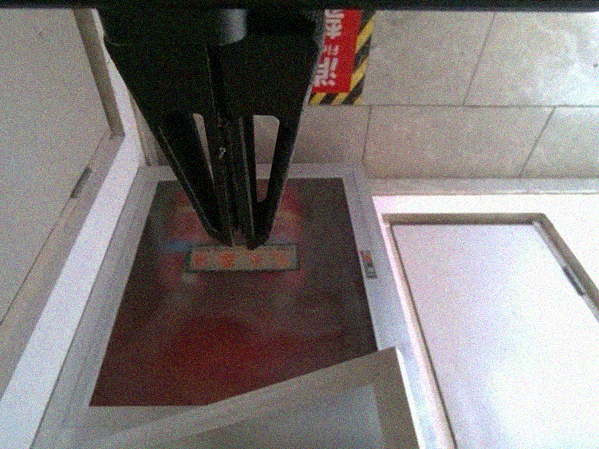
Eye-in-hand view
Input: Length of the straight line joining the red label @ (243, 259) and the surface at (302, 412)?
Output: about 56.7cm
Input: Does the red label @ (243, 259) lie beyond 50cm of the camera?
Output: yep
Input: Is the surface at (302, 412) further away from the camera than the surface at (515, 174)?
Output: nope
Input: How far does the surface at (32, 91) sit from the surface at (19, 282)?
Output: about 36.0cm
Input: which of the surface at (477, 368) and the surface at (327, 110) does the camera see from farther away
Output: the surface at (327, 110)
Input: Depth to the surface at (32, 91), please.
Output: about 73.7cm
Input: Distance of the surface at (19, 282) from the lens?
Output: about 69.7cm
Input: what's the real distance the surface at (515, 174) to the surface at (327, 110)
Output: about 77.9cm
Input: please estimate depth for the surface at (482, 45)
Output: about 122.8cm
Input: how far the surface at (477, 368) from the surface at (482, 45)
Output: about 91.8cm
